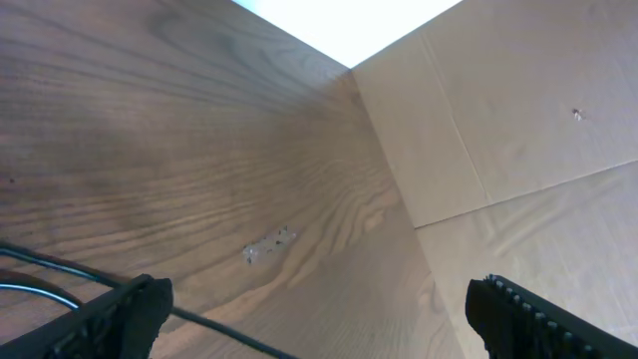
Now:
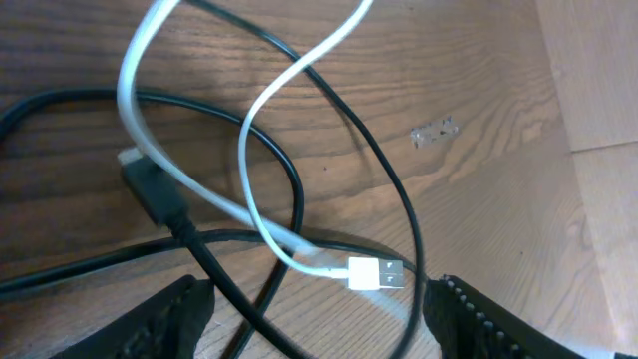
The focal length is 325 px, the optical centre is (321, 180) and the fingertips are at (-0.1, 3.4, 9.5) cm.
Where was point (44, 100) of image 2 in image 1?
out of view
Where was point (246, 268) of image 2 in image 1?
out of view
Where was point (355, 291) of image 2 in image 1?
out of view
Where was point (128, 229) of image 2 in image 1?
out of view
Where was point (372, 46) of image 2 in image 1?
[199, 179]
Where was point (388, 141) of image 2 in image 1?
[217, 264]
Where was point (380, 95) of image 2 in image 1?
[207, 222]
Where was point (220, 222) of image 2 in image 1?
out of view
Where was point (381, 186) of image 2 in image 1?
[208, 311]
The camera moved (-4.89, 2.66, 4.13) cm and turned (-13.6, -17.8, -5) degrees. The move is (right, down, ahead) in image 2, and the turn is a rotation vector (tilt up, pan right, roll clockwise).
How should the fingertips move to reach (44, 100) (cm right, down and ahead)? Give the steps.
Match in image 1: out of view, so can't triangulate
Estimated depth ≈ 10.6 cm
Right of the camera ≈ -9.2 cm
Down from the camera ≈ -2.6 cm
From the fingertips = (right, down, depth) - fingertips = (-9.2, -2.6, 10.6) - (-0.1, 3.4, 9.5) = (-9.1, -6.0, 1.1) cm
Between the fingers? no
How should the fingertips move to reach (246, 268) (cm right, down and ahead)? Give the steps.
Match in image 1: out of view, so can't triangulate
Estimated depth ≈ 14.7 cm
Right of the camera = (x - centre x) × depth / focal length = (246 - 321) × 14.7 / 325 = -3.4 cm
Down from the camera = (y - centre y) × depth / focal length = (268 - 180) × 14.7 / 325 = 4.0 cm
From the fingertips = (right, down, depth) - fingertips = (-3.4, 4.0, 14.7) - (-0.1, 3.4, 9.5) = (-3.3, 0.6, 5.2) cm
Between the fingers? no
